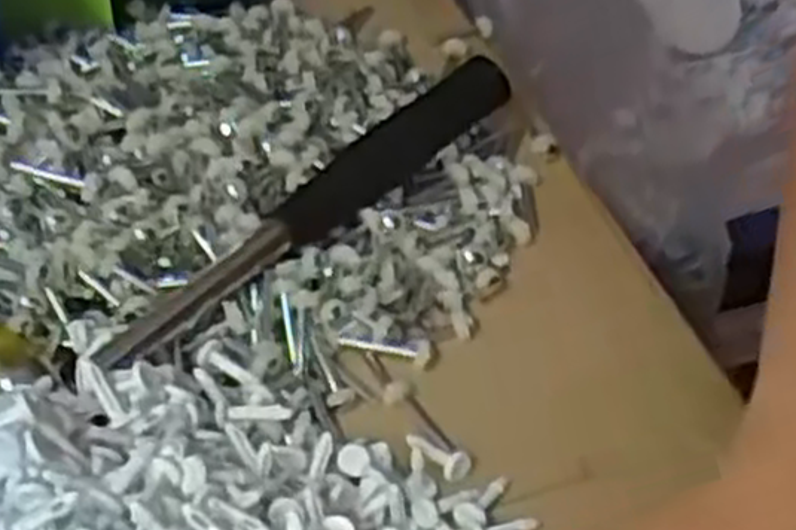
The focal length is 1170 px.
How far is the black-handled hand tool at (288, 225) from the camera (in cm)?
42.7
